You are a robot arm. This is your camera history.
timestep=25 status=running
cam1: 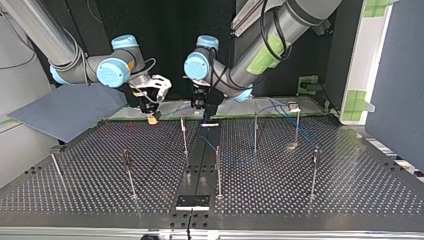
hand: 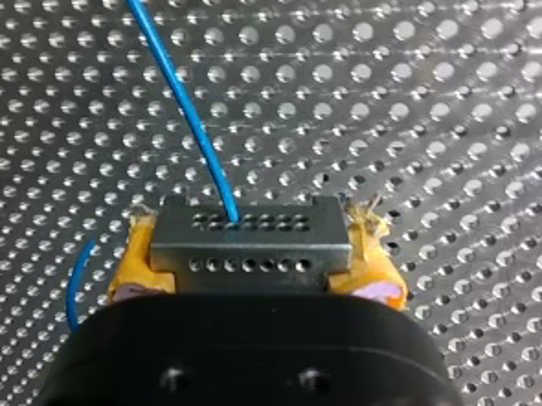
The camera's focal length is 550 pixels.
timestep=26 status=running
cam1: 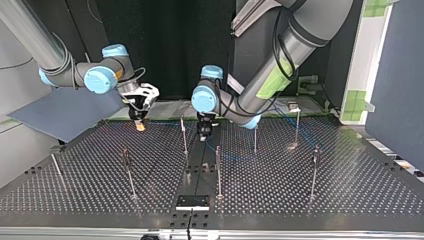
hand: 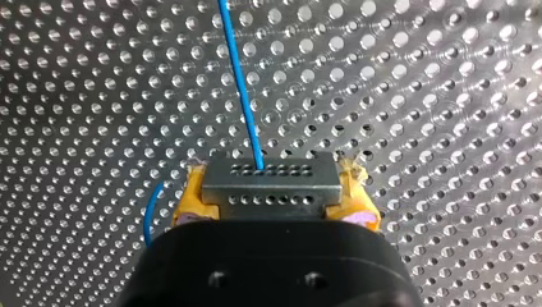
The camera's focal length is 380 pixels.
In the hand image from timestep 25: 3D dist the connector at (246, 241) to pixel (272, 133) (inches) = 7.8
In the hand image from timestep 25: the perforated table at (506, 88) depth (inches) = 10.8
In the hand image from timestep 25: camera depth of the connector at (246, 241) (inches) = 4.8
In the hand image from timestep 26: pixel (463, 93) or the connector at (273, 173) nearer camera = connector at (273, 173)
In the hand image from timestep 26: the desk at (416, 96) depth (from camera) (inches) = 10.0
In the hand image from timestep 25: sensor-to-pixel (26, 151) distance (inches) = 14.2
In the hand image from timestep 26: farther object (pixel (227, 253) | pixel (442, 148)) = pixel (442, 148)
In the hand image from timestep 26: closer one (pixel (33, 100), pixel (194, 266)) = pixel (194, 266)
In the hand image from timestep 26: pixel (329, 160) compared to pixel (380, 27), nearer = pixel (329, 160)
